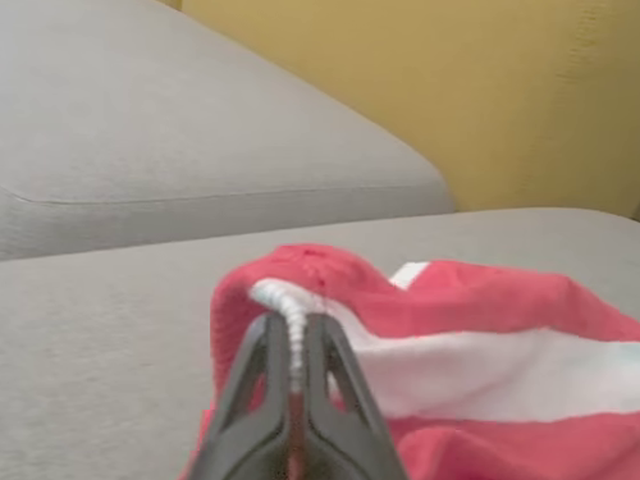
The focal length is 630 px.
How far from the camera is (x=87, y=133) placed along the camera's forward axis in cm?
61.1

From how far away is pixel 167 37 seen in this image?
1.04 m

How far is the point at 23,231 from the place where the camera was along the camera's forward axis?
0.52m

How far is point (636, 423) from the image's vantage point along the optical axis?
251 mm

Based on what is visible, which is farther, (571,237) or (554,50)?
(554,50)

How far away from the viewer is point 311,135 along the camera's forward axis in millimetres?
757

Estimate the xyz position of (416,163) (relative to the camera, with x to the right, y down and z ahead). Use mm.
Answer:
(121, -95, 803)

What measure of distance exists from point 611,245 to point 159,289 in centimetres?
42.4

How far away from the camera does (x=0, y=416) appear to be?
24.2 centimetres

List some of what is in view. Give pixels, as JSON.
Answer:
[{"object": "ribbed white hem", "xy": [279, 292]}]

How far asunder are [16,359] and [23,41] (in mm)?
713

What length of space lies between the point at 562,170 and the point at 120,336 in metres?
0.65

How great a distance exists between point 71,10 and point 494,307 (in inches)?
42.02

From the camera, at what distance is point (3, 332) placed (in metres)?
0.29

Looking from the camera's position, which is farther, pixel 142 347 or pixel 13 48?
pixel 13 48

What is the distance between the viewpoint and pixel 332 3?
1.07 m

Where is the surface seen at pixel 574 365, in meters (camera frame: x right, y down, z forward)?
(0.101, 0.050, 0.250)

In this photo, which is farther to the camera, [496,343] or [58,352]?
[58,352]
